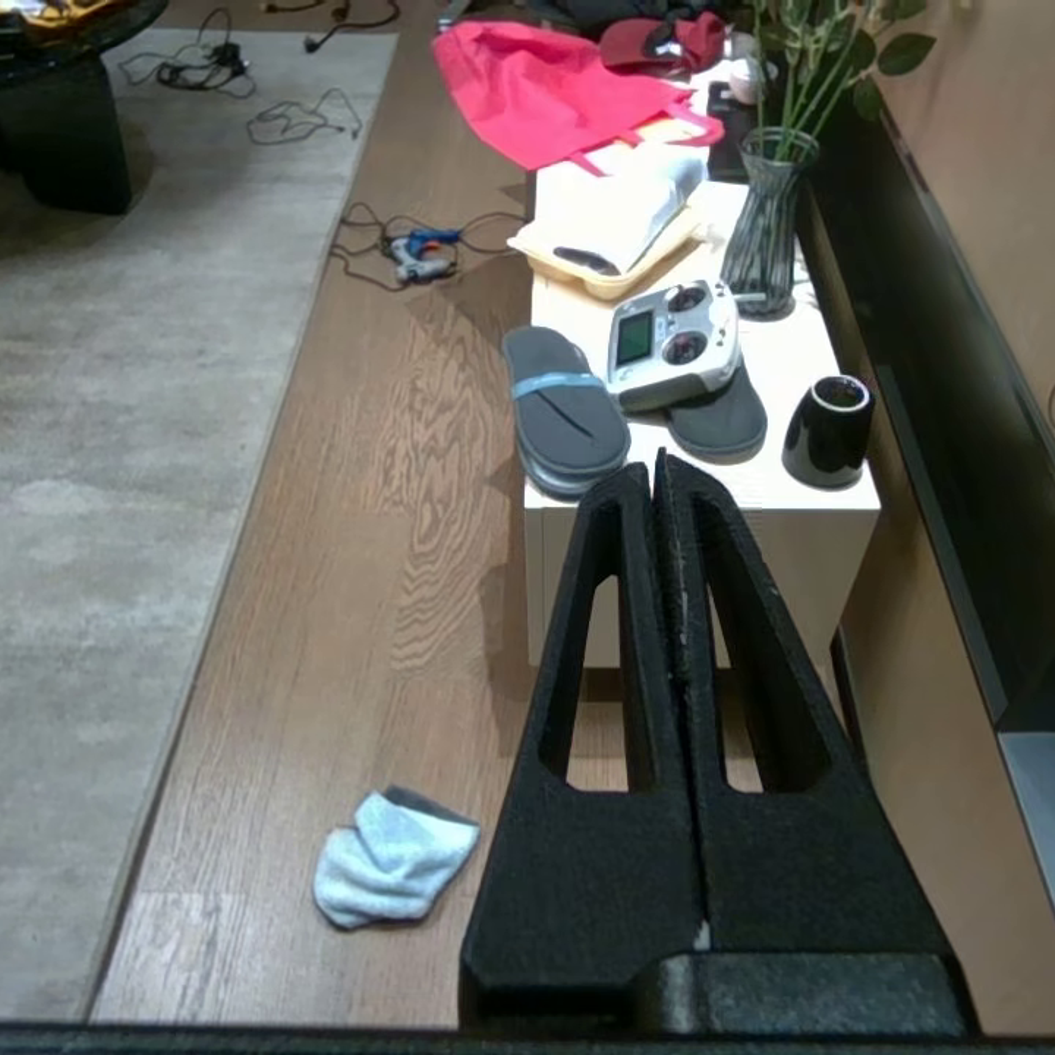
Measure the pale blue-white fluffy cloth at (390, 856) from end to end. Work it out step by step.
Real span ≈ 17.6 cm
Edge pixels: (338, 927), (431, 802)
Apparent span = √((431 - 338)² + (927 - 802)²) = 156 px
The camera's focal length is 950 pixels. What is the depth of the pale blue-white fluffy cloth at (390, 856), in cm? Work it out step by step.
Distance = focal length · real span / apparent span = 950 · 17.6 / 156 = 107.2 cm
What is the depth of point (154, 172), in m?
2.243
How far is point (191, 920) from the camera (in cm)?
107.8
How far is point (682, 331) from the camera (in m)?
1.078
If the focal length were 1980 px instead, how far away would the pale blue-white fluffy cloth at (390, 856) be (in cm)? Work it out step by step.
Distance = focal length · real span / apparent span = 1980 · 17.6 / 156 = 223.4 cm
